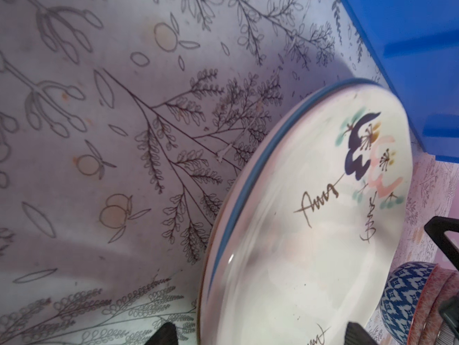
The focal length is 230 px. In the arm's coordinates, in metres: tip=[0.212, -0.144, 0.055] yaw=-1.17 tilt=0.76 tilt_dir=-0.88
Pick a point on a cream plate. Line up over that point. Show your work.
Cream plate: pixel (307, 234)
Spot straight below the gripper: (200, 282)
Error right in the image ≈ 0.057 m
Error up in the image ≈ 0.019 m
Image right, in the arm's axes = (cos(yaw), sin(yaw)) = (cos(-1.17), sin(-1.17)) = (0.390, -0.921)
Image up, in the arm's axes = (-sin(yaw), cos(yaw)) = (0.921, 0.390)
Move = error right × image right + error up × image up = 0.057 × (0.390, -0.921) + 0.019 × (0.921, 0.390) = (0.040, -0.045) m
New position = tip + move = (0.212, -0.144) + (0.040, -0.045) = (0.252, -0.189) m
Distance to move = √(0.040² + (-0.045)²) = 0.060 m
Already lined up (within 0.02 m)? 0.060 ≥ 0.02, so no
